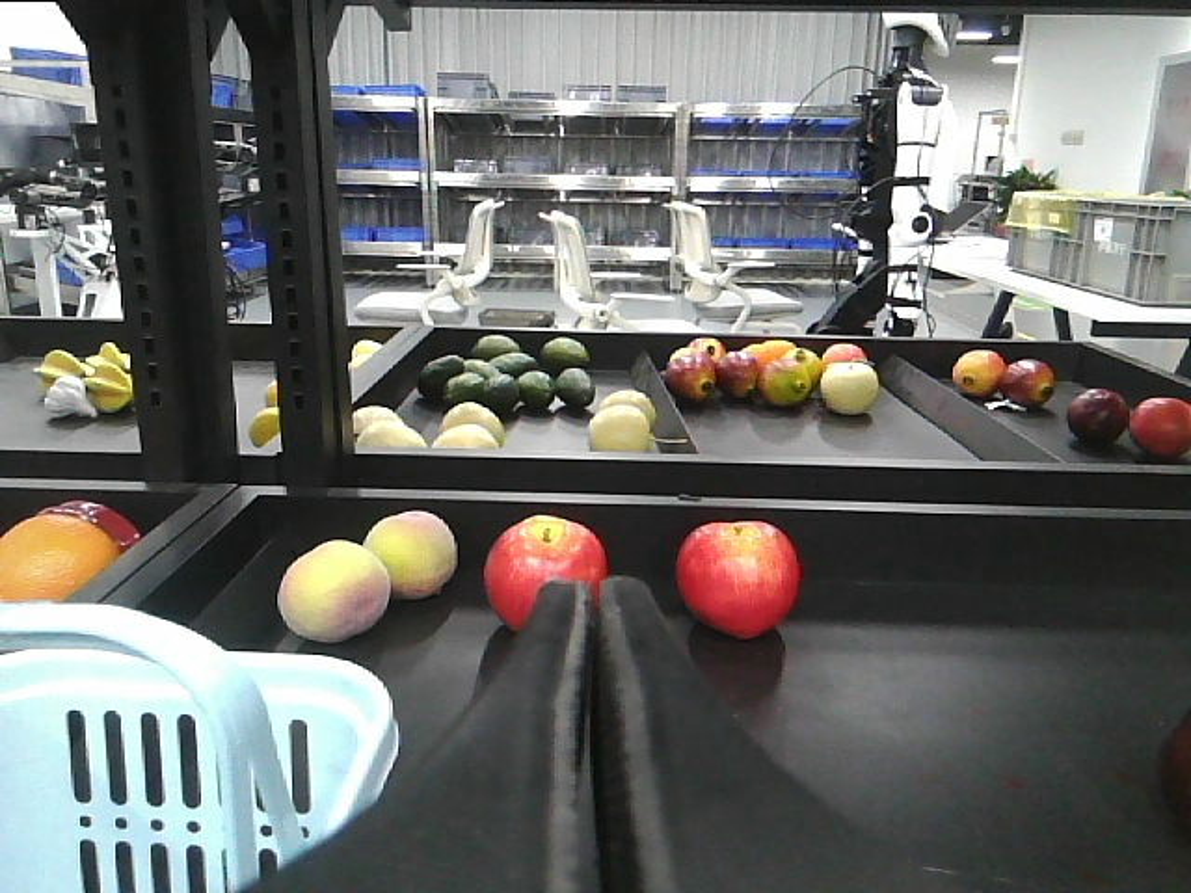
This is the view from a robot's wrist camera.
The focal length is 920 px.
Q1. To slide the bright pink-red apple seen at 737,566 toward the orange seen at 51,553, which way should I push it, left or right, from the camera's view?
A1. left

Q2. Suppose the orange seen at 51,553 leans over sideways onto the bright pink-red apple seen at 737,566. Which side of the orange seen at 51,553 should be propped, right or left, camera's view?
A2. right

